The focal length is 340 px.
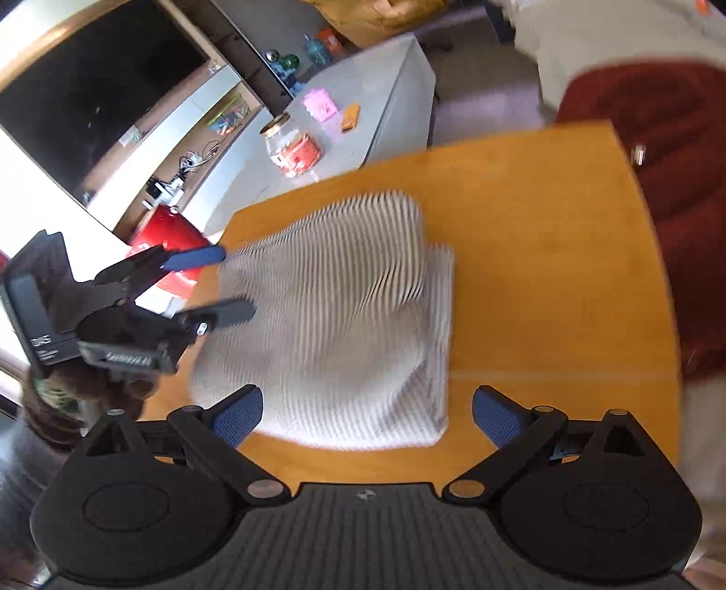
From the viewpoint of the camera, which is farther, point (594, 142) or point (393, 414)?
point (594, 142)

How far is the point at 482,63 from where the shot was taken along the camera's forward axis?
1587 mm

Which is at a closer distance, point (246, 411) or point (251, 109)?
point (246, 411)

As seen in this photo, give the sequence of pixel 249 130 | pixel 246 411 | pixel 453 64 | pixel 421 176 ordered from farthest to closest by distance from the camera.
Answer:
1. pixel 249 130
2. pixel 453 64
3. pixel 421 176
4. pixel 246 411

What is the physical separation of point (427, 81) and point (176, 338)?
144.0 centimetres

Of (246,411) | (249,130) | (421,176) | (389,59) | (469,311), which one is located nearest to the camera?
(246,411)

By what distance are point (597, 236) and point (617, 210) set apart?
3.5 centimetres

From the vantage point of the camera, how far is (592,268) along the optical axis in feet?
0.66

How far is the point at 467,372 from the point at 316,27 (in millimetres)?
4843

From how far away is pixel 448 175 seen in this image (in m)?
0.33

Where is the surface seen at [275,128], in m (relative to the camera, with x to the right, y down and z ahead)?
(-0.209, -0.397, 0.724)

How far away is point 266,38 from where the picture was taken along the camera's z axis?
105.90 inches

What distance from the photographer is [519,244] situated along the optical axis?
0.24m

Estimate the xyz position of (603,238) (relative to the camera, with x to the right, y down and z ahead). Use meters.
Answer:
(0.180, -0.044, 0.207)

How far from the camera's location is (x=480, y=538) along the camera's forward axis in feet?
0.13

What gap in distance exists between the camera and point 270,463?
0.25 metres

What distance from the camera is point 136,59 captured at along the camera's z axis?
5.290 ft

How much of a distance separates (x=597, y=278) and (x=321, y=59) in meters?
4.42

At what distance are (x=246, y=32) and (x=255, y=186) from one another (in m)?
2.85

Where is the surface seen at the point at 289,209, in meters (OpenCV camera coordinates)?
(-0.105, -0.123, 0.470)

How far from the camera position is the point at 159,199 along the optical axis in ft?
6.89

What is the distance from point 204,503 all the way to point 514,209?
0.29 meters

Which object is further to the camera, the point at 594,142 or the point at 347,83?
the point at 347,83
